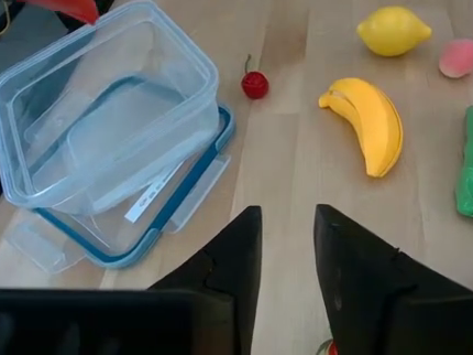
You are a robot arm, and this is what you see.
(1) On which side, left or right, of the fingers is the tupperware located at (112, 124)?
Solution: left
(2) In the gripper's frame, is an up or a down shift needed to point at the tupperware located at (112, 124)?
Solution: down
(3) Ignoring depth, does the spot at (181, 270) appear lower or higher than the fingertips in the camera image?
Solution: lower
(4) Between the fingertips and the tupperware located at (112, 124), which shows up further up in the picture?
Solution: the tupperware located at (112, 124)
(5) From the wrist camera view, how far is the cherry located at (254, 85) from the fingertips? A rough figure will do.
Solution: approx. 24 centimetres
